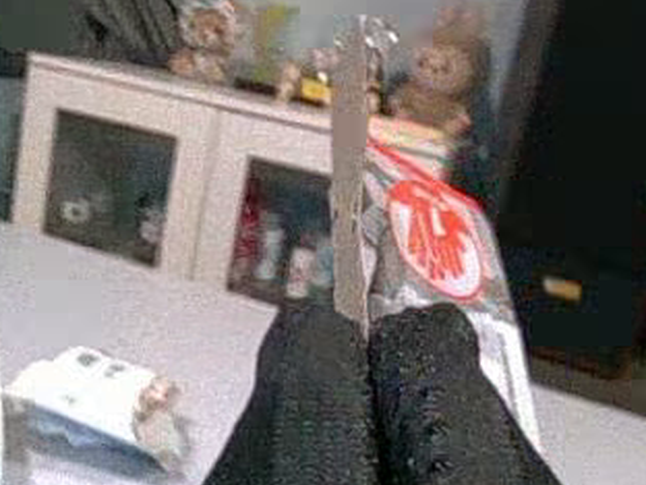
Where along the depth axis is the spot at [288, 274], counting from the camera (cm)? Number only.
138.4
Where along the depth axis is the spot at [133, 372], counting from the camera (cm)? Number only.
53.2
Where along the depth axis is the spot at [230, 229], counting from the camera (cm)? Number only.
134.3
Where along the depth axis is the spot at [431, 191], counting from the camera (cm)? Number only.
16.2
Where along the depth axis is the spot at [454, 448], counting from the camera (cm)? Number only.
6.9
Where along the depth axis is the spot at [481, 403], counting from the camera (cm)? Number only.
7.5
